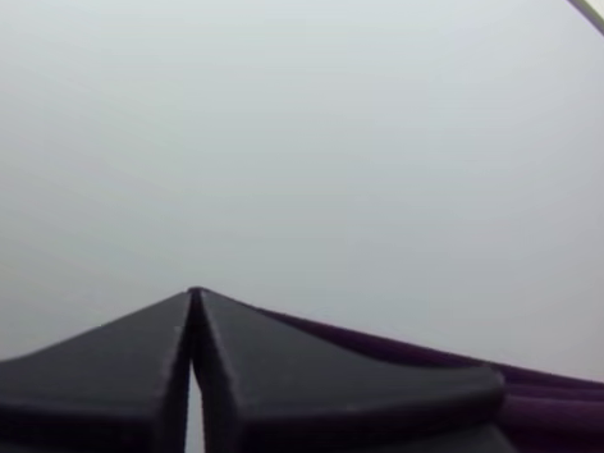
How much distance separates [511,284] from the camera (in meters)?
0.691

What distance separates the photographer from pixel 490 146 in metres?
0.638

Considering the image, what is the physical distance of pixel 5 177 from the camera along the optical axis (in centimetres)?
47.7

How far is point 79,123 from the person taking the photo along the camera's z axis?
1.618 feet

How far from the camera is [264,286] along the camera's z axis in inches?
22.99

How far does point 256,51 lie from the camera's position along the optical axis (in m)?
0.534

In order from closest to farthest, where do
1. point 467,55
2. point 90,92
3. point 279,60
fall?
point 90,92 → point 279,60 → point 467,55

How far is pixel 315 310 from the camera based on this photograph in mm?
607

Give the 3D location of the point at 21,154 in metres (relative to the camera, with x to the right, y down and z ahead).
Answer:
(-0.357, -0.091, 0.478)

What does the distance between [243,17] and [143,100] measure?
0.171m

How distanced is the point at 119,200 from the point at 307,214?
0.245 m

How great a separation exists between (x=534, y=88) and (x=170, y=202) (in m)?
0.609

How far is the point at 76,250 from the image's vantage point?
516 mm

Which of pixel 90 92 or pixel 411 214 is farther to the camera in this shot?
pixel 411 214

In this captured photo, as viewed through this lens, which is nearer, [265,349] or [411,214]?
[265,349]

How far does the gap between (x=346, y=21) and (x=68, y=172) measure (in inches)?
16.67

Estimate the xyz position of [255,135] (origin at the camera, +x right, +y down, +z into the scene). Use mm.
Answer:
(-58, -116, 551)
